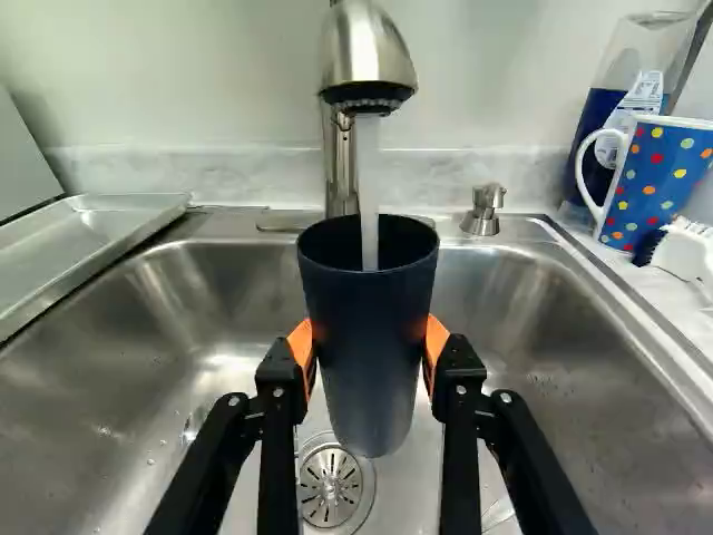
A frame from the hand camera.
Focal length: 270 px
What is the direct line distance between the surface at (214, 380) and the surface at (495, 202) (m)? Roughly 0.478 m in a straight line.
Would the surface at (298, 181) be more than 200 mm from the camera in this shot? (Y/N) Y
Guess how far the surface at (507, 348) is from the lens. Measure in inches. Somewhere near 14.4 in.
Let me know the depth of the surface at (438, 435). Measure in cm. Estimated at 34.3 cm.
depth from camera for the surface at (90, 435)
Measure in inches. Roughly 11.0 in from the viewpoint.
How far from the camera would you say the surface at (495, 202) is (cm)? Its depth is about 34.5 cm.
